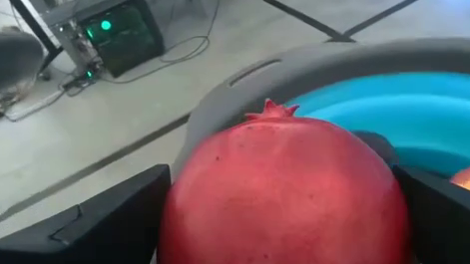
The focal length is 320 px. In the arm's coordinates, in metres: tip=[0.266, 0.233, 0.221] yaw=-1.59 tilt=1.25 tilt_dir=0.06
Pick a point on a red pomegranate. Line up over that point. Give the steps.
Red pomegranate: at (279, 204)
Going straight down, the gripper lands at: (287, 179)
Gap right in the picture: about 0.000 m
Gap up in the picture: about -0.026 m
Picture right, in the arm's axes = (cos(yaw), sin(yaw)) = (cos(-1.59), sin(-1.59)) = (-0.019, -1.000)
Picture up, in the arm's axes = (-sin(yaw), cos(yaw)) = (1.000, -0.019)
Move = gap right * picture right + gap up * picture up = 0.000 * (-0.019, -1.000) + (-0.026) * (1.000, -0.019) = (-0.026, 0.000) m
Goal = tip + move = (0.266, 0.233) + (-0.026, 0.000) = (0.240, 0.233) m
Length of the move = sqrt((-0.026)^2 + 0.000^2) = 0.026 m
Lined up before the move (within 0.02 m)? 0.026 >= 0.02, so no
